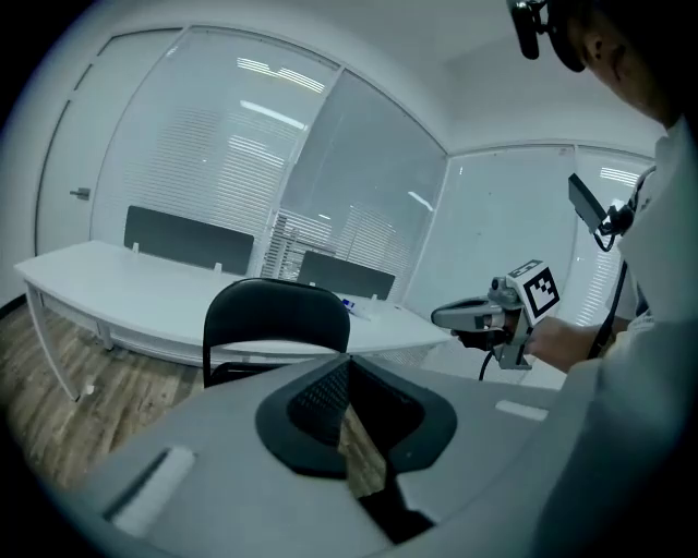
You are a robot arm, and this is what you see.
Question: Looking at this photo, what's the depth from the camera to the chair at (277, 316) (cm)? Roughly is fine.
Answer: 44 cm

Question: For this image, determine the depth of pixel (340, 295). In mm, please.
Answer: 1149 mm

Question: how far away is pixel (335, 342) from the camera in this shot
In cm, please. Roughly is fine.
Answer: 54 cm

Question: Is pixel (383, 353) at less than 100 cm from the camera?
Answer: Yes

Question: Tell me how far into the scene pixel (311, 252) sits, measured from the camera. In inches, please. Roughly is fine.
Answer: 39 in

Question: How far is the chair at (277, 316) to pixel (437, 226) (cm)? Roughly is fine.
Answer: 146 cm

